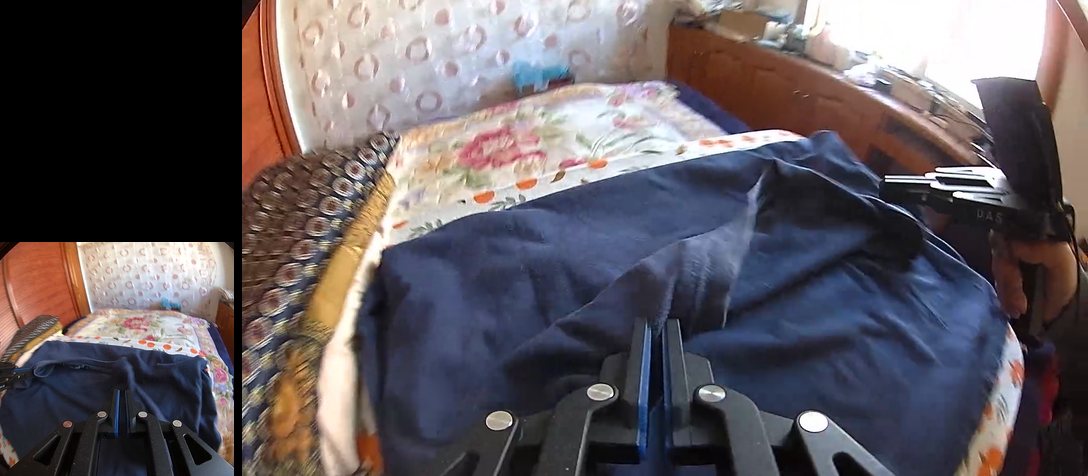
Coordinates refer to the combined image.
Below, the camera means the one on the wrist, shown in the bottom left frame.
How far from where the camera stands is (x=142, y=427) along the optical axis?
6.0 centimetres

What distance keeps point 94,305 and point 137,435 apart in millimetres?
2330

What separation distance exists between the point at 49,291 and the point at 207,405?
4.481 feet

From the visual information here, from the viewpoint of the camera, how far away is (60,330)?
504 millimetres

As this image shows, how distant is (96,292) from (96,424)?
7.362ft

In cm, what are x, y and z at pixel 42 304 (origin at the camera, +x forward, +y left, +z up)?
(81.7, 74.1, 54.9)

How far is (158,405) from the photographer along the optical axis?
14.7 cm

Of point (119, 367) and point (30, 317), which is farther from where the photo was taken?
point (30, 317)

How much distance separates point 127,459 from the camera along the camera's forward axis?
93 mm

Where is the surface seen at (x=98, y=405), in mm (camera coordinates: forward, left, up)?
(163, 30, -73)

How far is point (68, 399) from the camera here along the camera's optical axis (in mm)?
178

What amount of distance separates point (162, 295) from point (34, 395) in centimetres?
194.6

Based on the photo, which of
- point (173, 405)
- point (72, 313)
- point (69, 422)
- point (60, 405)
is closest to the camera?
point (69, 422)

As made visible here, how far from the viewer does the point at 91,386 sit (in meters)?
0.20

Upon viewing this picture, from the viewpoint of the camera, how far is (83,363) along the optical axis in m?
0.23

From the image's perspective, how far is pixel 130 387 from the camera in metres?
0.17

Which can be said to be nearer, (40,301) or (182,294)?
(40,301)
